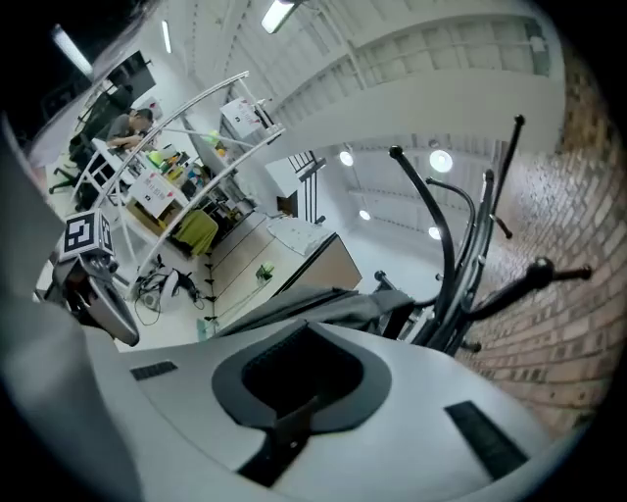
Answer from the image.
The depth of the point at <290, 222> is 2.13 metres.
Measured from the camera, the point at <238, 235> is 3.04 metres away.
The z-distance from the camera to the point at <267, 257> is 1.82 metres.
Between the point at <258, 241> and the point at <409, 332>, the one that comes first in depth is the point at <258, 241>.
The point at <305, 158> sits 3.64 metres from the camera.
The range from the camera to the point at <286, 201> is 3.94 metres.
